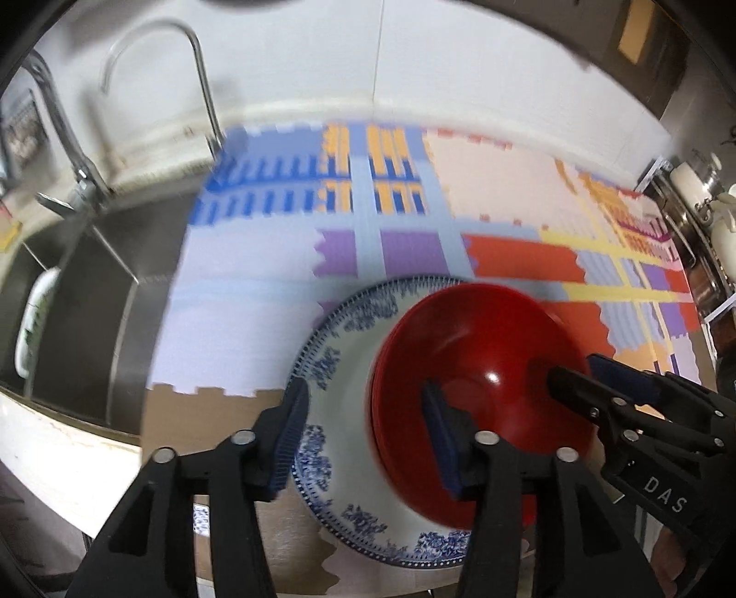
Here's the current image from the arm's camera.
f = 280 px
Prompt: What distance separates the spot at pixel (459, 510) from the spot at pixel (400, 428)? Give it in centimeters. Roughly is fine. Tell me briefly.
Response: About 5 centimetres.

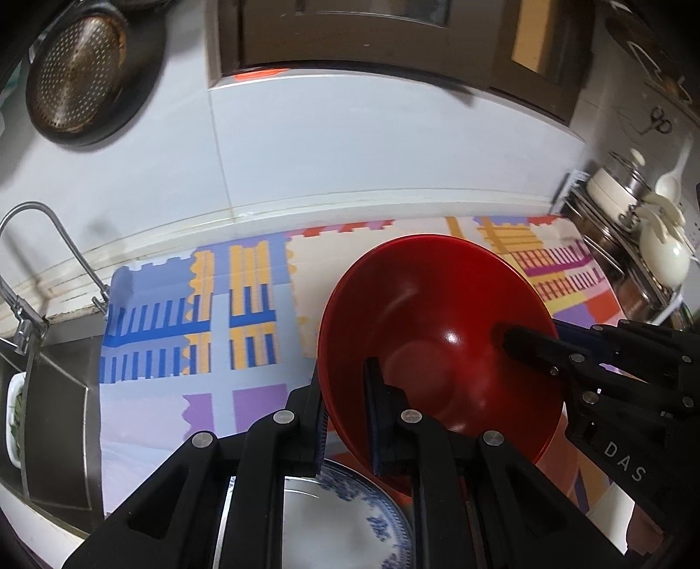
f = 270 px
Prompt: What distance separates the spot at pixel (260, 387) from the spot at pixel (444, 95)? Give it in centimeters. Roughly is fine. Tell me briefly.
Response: About 42 centimetres.

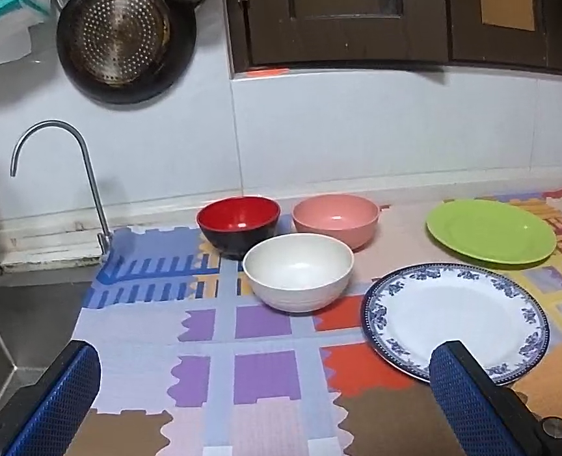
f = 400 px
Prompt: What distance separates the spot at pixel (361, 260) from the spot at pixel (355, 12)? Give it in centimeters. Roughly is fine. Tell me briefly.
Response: About 39 centimetres.

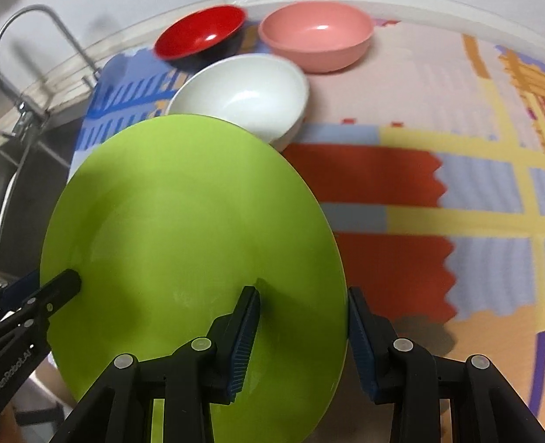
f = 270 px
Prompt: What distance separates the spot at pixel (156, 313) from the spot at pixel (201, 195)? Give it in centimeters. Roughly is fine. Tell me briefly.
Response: About 7 centimetres.

